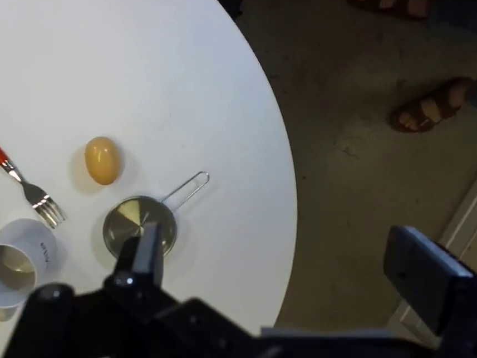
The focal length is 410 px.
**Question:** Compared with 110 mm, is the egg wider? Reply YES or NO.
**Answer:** NO.

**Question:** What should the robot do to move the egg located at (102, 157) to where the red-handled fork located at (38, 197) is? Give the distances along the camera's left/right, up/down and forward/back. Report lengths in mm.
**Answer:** Left by 99 mm; down by 50 mm; forward by 51 mm.

